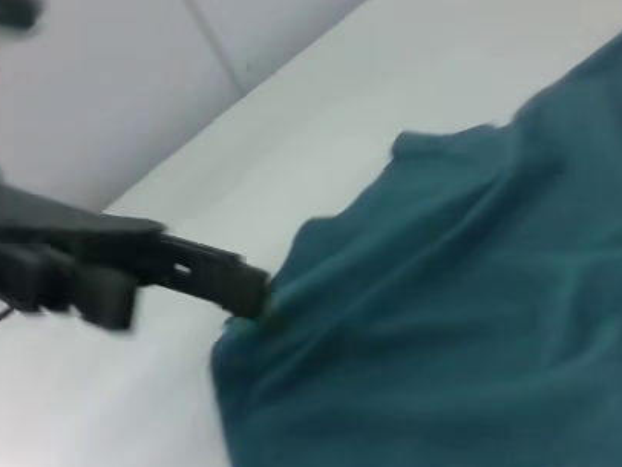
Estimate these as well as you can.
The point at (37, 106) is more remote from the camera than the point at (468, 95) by 20.8 centimeters.
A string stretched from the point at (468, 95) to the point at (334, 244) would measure 14.5 centimeters.
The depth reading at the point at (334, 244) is 53.9 centimeters.
